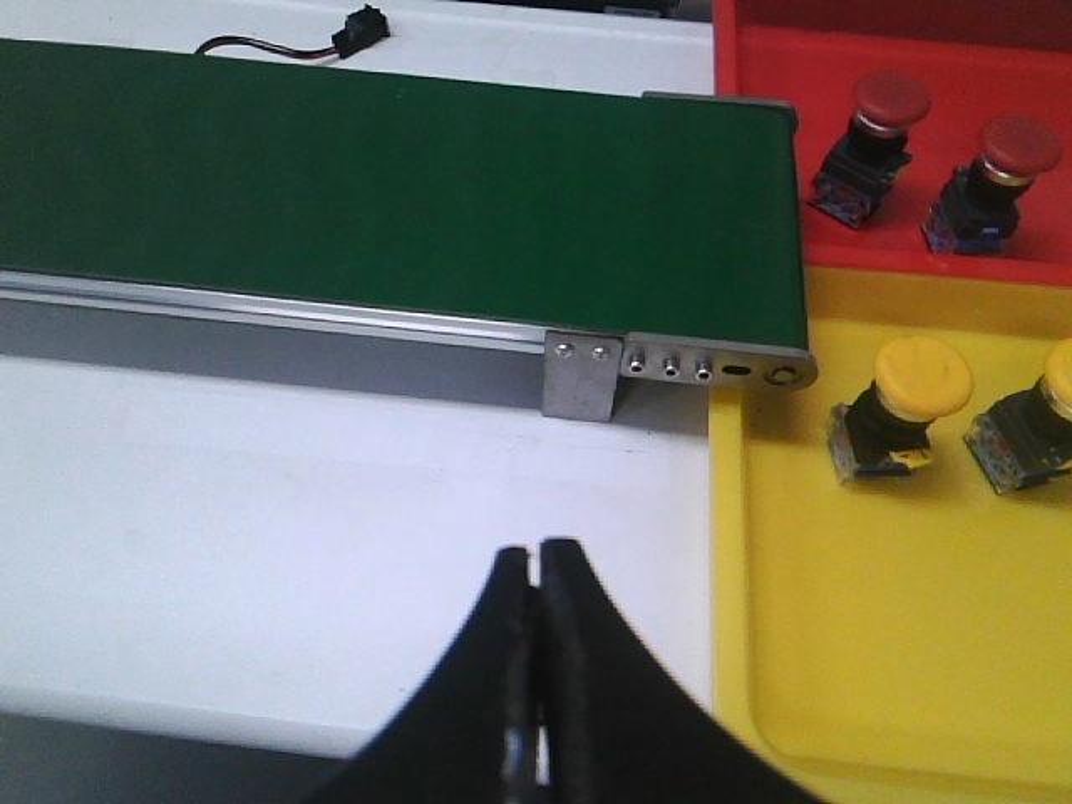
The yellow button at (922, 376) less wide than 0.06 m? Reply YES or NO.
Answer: YES.
